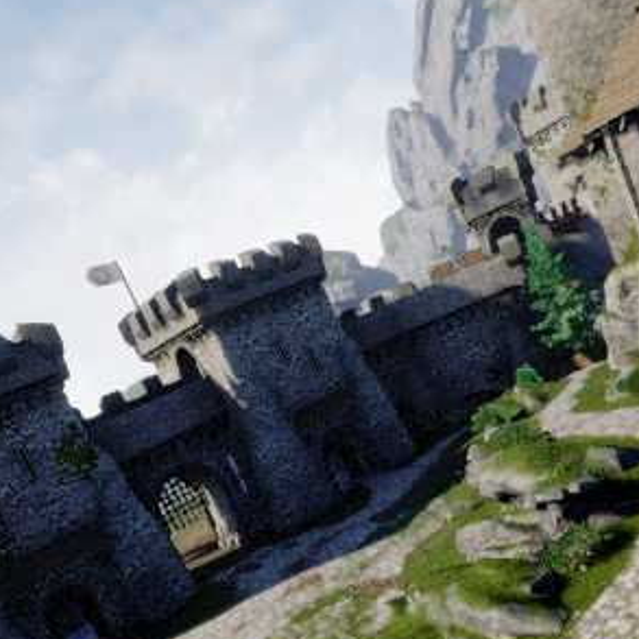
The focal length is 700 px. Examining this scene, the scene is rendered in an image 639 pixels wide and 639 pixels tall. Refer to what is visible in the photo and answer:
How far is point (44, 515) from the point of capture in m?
36.3

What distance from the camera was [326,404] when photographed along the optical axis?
47.9 metres

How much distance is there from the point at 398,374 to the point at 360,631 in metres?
32.8

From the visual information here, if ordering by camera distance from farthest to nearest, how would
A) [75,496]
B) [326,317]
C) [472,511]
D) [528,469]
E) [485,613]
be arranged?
[326,317] > [75,496] > [472,511] > [528,469] > [485,613]

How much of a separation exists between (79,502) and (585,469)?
93.2 ft

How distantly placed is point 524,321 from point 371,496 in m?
19.1

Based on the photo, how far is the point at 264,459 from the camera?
44.7 meters

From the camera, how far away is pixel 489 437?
33.9 meters

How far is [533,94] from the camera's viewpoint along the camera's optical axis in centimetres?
7045

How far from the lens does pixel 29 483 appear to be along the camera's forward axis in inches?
1434

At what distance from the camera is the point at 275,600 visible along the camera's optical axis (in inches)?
1196

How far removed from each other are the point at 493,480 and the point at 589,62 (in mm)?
18872

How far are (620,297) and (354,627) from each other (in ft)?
62.1

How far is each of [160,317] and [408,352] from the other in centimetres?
1946

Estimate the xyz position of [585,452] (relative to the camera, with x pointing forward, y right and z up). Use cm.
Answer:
(2032, 813, -412)

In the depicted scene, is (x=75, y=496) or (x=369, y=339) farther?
(x=369, y=339)

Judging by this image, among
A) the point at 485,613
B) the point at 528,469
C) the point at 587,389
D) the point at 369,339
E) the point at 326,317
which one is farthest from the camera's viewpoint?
the point at 369,339

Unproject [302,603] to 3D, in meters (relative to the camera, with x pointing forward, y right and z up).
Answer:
(28.62, -0.76, -12.28)

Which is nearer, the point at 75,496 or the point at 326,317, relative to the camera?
the point at 75,496

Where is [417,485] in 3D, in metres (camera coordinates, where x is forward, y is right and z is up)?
(40.16, 5.87, -10.02)

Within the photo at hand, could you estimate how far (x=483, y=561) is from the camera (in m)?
18.3

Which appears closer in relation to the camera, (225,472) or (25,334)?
(25,334)

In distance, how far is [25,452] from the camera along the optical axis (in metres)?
36.7
